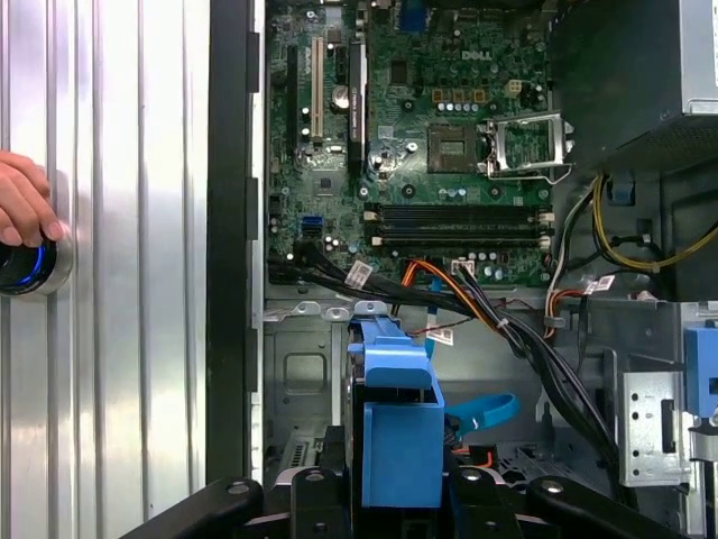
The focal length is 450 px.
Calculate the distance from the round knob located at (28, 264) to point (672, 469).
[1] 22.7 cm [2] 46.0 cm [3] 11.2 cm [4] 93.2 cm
2
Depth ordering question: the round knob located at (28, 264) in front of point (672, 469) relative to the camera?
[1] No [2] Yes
1
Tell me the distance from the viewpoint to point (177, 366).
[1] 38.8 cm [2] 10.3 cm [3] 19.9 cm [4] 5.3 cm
1
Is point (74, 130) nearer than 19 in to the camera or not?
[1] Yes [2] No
1
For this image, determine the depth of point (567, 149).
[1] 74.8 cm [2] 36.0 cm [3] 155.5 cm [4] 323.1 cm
2
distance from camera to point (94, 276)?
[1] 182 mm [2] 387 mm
2
